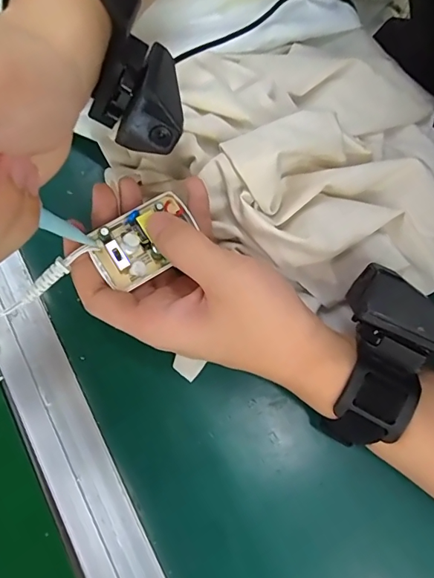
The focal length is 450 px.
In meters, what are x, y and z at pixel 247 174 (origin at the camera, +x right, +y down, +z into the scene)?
(0.017, -0.064, 0.252)

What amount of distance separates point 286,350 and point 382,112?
7.00 inches

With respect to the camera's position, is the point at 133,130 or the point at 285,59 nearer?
the point at 133,130

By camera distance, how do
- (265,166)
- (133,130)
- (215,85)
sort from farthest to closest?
1. (215,85)
2. (265,166)
3. (133,130)

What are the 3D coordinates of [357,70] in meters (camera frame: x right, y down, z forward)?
(0.094, -0.146, 0.301)

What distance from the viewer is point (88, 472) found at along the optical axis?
276mm

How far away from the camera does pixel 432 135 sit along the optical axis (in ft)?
1.043

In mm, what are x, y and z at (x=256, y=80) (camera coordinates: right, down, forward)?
(26, -135, 293)

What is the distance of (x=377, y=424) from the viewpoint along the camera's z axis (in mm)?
224

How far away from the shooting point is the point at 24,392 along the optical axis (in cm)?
28.7

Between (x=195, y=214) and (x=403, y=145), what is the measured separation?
0.507 ft

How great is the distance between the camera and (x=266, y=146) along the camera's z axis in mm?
254

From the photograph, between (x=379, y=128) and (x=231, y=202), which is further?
(x=379, y=128)

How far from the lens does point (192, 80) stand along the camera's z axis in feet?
0.961

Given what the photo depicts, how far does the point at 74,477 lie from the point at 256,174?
21.1cm

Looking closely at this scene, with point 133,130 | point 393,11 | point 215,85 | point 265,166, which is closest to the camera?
point 133,130

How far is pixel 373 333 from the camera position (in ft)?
0.798

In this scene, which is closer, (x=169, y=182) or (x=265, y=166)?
(x=265, y=166)

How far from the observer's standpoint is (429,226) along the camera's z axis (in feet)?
0.887

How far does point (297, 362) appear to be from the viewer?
0.758 ft

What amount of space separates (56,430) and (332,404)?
170 millimetres

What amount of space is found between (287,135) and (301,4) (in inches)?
5.72

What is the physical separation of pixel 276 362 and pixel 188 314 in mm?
52
